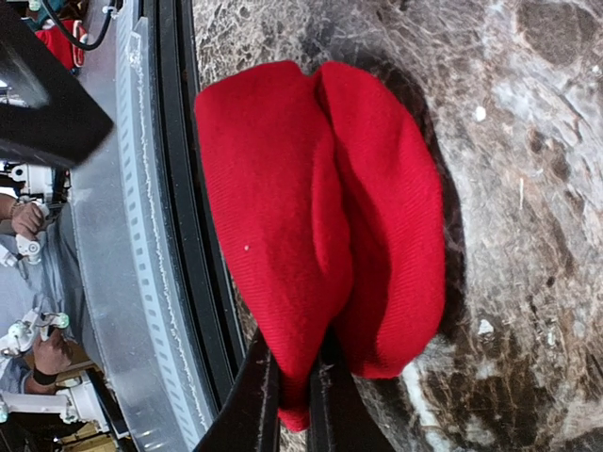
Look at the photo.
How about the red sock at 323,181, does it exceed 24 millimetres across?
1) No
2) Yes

2

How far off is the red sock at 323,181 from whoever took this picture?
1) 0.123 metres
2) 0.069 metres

2

